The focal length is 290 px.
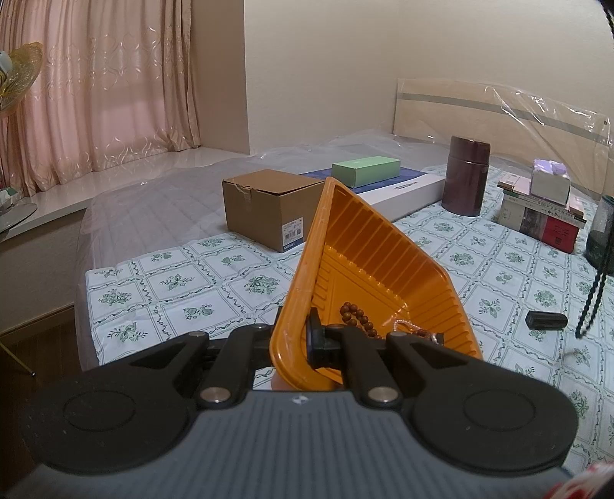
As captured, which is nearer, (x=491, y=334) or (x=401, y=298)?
(x=491, y=334)

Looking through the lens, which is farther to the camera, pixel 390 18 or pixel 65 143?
pixel 390 18

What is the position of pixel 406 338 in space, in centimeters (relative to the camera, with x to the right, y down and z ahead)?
(3.5, 3.1, 8.6)

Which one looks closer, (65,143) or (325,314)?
(325,314)

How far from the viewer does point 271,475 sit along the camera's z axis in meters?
0.037

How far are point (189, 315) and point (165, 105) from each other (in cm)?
171.7

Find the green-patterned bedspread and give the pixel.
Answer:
(172, 280)

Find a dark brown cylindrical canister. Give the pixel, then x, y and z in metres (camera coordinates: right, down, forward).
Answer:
[466, 175], at (0.402, -0.164, 0.592)

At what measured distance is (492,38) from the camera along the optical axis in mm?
1121

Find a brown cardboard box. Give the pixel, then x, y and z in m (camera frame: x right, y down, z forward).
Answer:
(272, 207), at (-0.043, -0.057, 0.454)

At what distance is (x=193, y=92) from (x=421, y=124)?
1565 millimetres

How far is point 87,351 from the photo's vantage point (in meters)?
0.257

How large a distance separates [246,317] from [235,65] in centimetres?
128.3

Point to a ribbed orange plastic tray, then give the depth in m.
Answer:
(368, 268), 0.345 m

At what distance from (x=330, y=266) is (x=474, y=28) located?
198.4 centimetres

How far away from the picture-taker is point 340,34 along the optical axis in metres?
1.342

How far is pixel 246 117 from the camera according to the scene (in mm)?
1233

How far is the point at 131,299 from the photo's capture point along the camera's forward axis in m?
0.338

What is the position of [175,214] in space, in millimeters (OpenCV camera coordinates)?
(-303, -70, 651)

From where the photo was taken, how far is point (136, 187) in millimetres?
912

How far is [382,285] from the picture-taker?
34.9 centimetres

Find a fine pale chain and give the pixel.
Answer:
(401,322)
